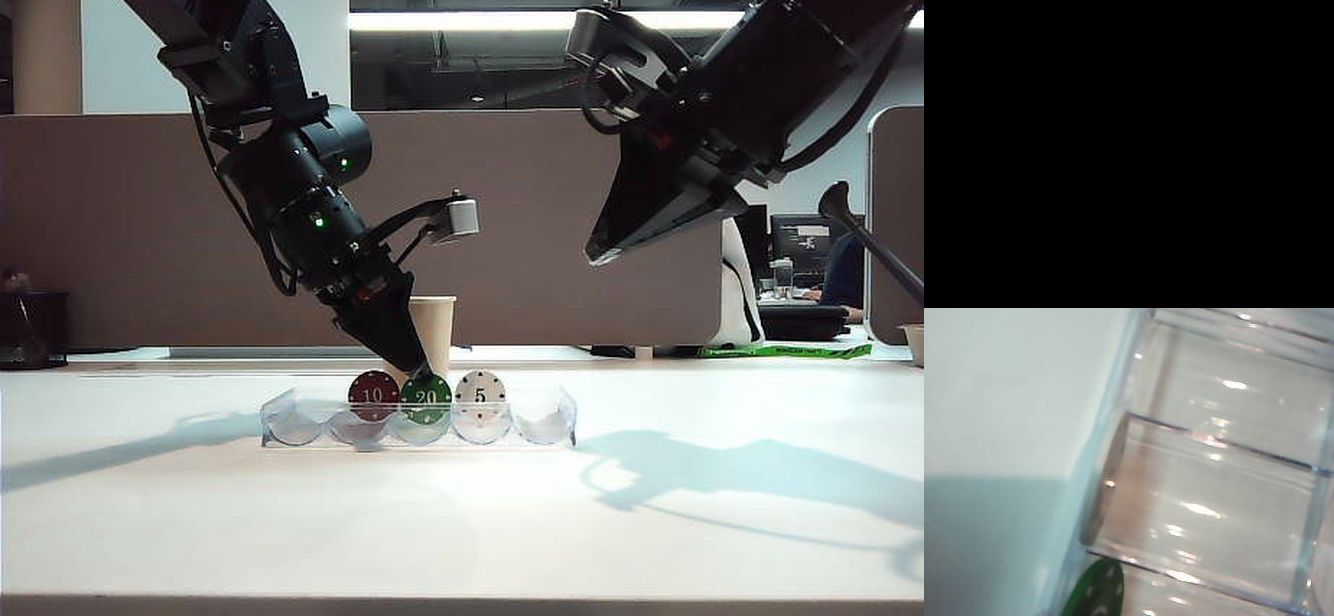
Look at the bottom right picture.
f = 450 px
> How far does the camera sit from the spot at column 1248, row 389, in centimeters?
Approx. 15.2 cm
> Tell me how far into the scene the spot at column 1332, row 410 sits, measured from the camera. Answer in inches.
Approx. 6.0 in
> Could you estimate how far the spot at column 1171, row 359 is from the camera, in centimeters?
Approx. 15.2 cm
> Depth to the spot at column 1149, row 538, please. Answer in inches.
Approx. 5.6 in
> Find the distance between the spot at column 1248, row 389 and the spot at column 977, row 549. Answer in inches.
Approx. 4.0 in
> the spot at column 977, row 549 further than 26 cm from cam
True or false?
False
